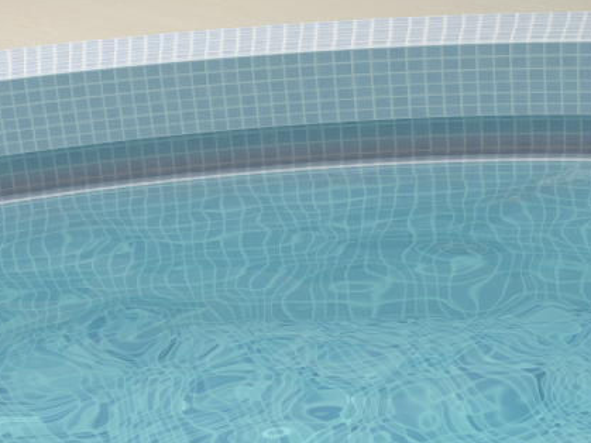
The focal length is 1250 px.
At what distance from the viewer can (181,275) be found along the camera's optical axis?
2834mm

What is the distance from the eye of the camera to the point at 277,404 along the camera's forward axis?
2244 mm

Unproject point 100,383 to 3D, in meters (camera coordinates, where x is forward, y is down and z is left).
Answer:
(2.39, 0.30, 0.36)

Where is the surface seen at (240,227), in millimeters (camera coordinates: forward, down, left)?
(3081, 15, 132)

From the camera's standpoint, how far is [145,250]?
3.00 meters

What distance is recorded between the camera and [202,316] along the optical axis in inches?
103

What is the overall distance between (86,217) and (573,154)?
4.27 ft

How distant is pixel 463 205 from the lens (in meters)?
3.09

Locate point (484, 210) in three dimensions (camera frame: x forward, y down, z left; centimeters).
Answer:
(304, -3, -46)

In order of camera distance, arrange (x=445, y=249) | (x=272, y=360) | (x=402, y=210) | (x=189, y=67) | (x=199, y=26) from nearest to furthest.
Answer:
(x=272, y=360) < (x=445, y=249) < (x=402, y=210) < (x=189, y=67) < (x=199, y=26)

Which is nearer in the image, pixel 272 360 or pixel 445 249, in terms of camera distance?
pixel 272 360

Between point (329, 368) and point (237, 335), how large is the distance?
25 centimetres

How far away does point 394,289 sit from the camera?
2656 mm

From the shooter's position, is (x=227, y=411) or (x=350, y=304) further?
(x=350, y=304)

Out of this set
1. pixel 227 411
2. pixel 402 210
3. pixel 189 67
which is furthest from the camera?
pixel 189 67

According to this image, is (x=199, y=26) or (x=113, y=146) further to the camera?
(x=199, y=26)

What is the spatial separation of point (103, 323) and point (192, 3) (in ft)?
6.87

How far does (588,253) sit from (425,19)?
1.10m

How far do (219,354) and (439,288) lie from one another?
503 millimetres

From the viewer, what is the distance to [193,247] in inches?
118

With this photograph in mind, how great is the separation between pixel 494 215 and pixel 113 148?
43.6 inches

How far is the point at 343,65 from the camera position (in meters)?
3.33

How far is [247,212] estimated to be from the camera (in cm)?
318
